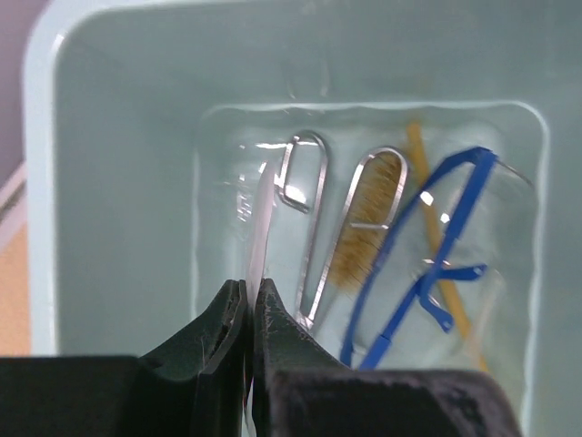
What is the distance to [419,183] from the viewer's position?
229mm

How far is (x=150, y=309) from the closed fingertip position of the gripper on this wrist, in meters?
0.066

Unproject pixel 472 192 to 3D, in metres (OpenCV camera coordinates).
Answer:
(0.086, -0.012, 0.189)

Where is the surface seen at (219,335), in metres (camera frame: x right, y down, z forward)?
(-0.016, 0.027, 0.088)

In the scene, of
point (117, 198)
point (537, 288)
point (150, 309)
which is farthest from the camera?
point (537, 288)

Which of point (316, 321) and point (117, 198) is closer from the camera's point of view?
point (117, 198)

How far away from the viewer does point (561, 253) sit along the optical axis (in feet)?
0.614

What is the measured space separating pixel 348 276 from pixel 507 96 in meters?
0.126

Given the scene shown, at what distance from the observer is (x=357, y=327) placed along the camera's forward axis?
246 millimetres

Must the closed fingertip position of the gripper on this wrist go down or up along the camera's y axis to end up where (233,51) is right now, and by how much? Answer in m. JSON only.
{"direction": "up", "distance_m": 0.089}

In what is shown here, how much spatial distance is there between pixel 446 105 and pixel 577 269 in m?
0.096

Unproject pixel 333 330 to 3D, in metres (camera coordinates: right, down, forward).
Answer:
(0.027, 0.071, 0.249)

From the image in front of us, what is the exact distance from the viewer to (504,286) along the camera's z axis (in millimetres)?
222

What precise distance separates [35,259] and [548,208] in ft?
0.732

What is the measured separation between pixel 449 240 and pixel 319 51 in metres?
0.113

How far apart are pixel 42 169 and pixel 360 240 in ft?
0.556

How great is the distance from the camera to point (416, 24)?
0.124 m

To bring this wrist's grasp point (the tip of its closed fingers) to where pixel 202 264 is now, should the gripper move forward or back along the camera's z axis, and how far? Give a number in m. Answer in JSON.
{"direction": "forward", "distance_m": 0.090}

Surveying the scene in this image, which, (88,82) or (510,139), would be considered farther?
(510,139)

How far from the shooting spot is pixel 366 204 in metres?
0.234

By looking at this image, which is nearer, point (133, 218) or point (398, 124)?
point (133, 218)

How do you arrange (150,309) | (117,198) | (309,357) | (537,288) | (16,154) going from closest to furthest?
(309,357), (117,198), (150,309), (537,288), (16,154)

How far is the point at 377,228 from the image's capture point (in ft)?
0.767

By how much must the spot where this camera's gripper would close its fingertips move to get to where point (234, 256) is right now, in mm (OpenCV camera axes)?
(-23, -1, 109)

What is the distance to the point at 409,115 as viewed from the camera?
21.3 centimetres

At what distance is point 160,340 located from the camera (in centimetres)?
19.5

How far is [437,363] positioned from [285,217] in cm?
13.0
